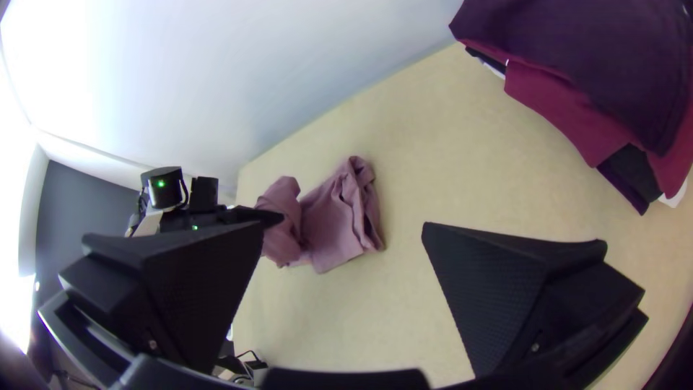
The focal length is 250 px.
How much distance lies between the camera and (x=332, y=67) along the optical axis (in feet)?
1.682

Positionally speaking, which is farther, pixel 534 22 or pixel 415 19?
pixel 415 19

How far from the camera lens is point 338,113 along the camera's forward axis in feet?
1.772

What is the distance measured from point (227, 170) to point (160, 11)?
81.4 centimetres

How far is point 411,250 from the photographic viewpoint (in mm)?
332

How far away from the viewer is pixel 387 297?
1.102 feet

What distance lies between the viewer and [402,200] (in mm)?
368

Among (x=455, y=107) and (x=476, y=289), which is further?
(x=455, y=107)

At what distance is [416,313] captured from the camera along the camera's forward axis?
0.295 metres

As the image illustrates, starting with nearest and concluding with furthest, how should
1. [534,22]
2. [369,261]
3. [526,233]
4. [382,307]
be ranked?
[534,22], [526,233], [382,307], [369,261]

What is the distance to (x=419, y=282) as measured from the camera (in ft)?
1.012

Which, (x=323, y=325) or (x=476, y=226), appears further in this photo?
(x=323, y=325)

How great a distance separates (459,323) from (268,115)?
684 mm

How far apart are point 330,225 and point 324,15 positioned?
377 mm

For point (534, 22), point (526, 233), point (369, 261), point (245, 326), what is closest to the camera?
point (534, 22)

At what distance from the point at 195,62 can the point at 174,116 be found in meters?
0.272

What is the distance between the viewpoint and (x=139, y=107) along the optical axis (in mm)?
554

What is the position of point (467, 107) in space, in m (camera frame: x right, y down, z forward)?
(0.175, -0.084, 0.324)

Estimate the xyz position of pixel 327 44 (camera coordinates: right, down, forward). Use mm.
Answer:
(-39, -242, 453)

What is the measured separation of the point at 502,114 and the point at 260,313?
727mm

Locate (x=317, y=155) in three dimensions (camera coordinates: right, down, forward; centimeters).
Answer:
(-6.5, -2.2, 55.6)

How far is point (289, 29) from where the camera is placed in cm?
41.4

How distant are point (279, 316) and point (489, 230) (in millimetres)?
511
